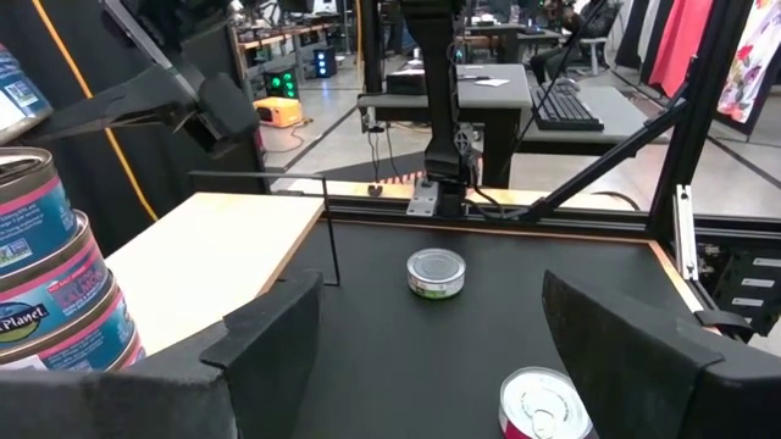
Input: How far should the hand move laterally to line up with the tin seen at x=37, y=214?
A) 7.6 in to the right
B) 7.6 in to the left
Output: B
